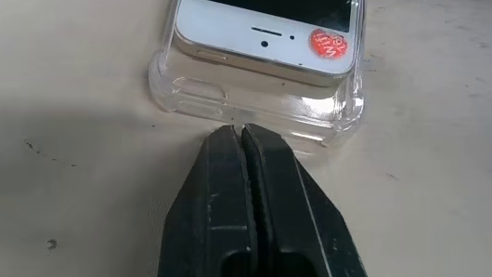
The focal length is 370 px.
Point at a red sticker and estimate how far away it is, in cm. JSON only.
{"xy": [328, 45], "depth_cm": 11.0}
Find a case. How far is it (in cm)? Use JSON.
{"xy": [315, 117], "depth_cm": 10.7}
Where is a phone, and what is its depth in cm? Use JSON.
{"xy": [247, 19], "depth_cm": 11.1}
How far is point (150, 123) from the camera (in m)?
0.10
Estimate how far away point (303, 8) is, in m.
0.12
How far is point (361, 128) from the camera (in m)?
0.11
